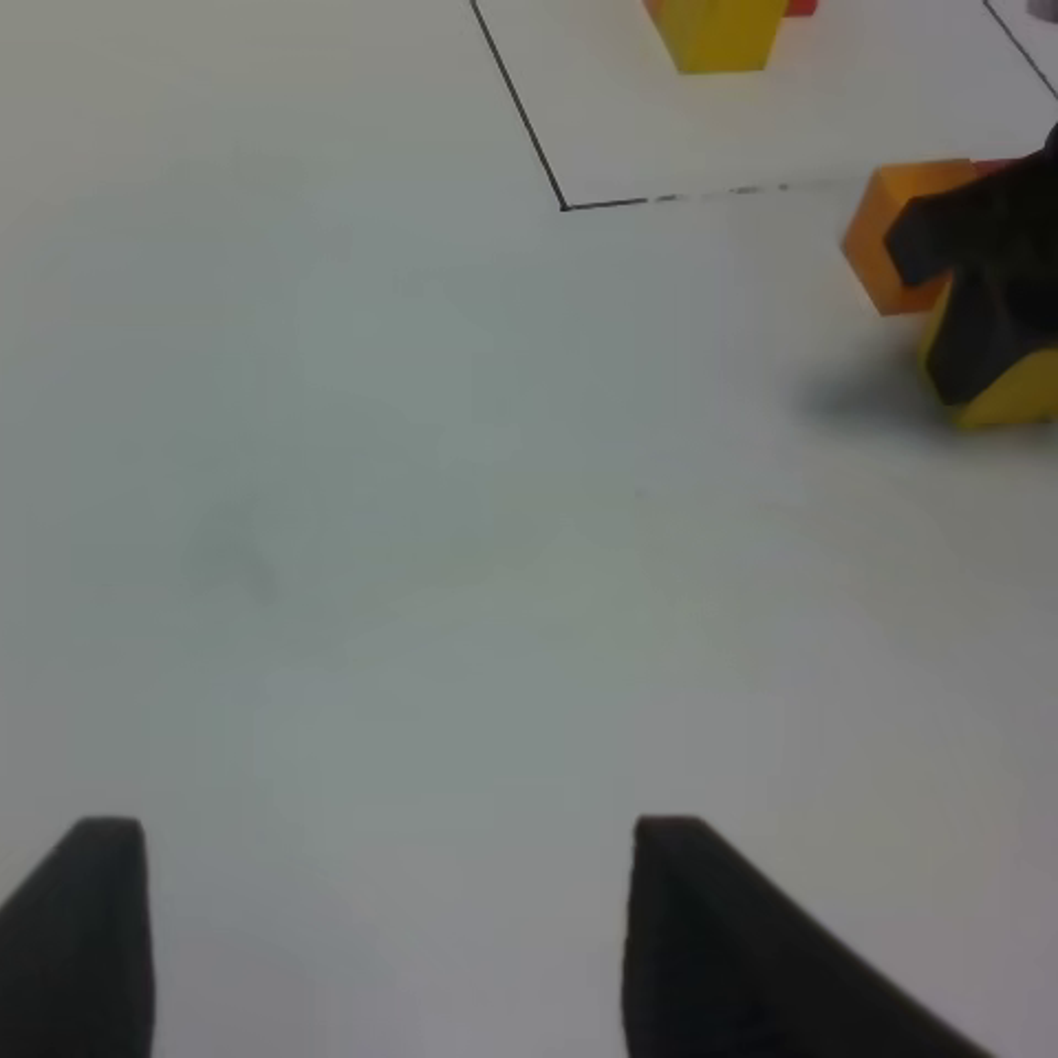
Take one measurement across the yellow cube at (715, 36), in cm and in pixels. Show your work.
Actual size ≈ 5.1 cm
Endpoints: (662, 36), (774, 36)
Size in the image = 774 - 662 = 112 px
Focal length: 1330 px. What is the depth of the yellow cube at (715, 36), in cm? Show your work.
Distance from the camera = focal length * actual size / size in the image = 1330 * 5.1 / 112 = 60.6 cm
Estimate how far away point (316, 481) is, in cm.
45.6
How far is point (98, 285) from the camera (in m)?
0.508
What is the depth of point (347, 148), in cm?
56.6
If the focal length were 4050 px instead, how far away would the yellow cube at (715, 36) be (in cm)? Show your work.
Distance from the camera = focal length * actual size / size in the image = 4050 * 5.1 / 112 = 184.4 cm
